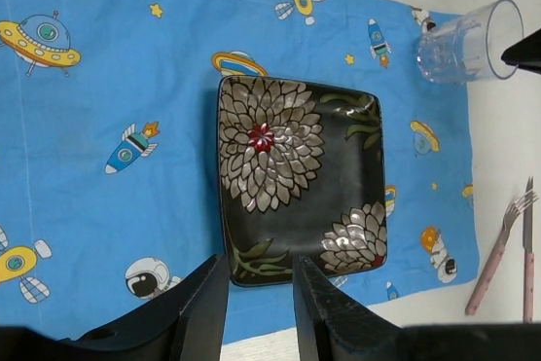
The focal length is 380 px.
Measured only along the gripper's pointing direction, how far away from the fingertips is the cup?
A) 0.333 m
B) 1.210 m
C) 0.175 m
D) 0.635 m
A) 0.333 m
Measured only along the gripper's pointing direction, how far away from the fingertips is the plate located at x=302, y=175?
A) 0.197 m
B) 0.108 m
A) 0.197 m
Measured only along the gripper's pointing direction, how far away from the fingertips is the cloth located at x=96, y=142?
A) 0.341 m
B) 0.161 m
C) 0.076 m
B) 0.161 m
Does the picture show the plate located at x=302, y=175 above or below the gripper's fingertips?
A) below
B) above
B) above
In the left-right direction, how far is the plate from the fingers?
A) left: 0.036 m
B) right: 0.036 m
B) right: 0.036 m
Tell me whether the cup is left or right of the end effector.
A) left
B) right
B) right
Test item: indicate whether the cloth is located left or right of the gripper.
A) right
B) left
B) left
